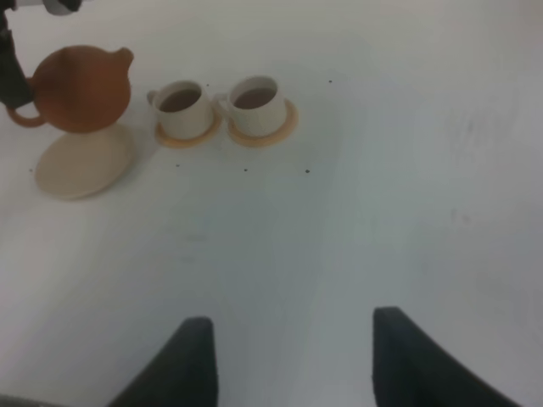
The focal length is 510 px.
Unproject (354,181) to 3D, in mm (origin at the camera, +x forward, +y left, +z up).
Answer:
(424, -70, 21)

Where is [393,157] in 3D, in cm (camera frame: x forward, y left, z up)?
(43.2, -10.4, 4.2)

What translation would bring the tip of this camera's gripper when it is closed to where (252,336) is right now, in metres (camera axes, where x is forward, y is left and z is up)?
(0.233, 0.017, -0.058)

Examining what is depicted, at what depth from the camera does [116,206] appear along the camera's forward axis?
468 mm

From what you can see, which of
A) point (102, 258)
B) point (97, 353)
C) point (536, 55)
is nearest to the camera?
point (97, 353)

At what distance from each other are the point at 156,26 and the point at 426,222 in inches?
18.37

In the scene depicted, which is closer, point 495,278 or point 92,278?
point 495,278

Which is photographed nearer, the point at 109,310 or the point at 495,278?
the point at 495,278

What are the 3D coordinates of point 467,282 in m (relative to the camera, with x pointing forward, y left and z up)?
(0.343, -0.132, -0.051)

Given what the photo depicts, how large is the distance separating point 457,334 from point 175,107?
0.33 metres

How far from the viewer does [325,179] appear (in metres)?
0.43

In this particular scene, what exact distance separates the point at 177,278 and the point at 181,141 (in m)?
0.16

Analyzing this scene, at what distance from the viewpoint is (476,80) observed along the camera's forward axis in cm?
47.1

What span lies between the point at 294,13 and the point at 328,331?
41.9 cm

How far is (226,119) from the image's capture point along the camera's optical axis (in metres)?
0.51

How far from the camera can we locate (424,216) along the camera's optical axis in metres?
0.39

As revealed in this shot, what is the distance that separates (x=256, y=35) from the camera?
0.61 m

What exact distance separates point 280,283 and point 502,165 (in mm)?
196

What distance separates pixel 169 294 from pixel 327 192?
15.1 cm

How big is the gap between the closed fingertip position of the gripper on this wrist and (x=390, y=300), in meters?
0.24

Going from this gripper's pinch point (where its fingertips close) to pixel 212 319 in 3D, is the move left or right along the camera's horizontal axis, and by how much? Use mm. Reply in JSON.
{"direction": "left", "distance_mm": 46}

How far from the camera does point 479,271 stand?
347 mm

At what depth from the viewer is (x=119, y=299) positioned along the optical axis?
15.67 inches

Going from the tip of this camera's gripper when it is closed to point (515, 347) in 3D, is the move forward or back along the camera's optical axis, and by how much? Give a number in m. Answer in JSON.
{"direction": "back", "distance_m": 0.019}

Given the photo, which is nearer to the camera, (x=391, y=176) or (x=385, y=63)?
(x=391, y=176)

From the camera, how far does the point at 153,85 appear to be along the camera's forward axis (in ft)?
1.92

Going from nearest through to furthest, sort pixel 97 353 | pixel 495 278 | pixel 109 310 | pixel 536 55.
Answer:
pixel 97 353 < pixel 495 278 < pixel 109 310 < pixel 536 55
